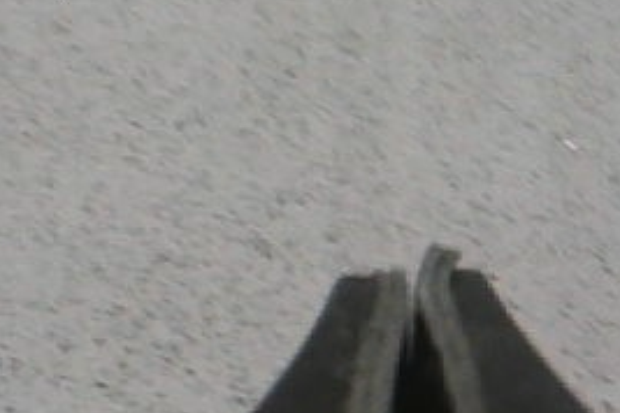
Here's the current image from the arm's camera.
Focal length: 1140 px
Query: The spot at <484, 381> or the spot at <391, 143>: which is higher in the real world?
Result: The spot at <484, 381>
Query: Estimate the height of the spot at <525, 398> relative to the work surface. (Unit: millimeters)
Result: Around 168 millimeters
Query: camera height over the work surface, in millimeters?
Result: Around 241 millimeters
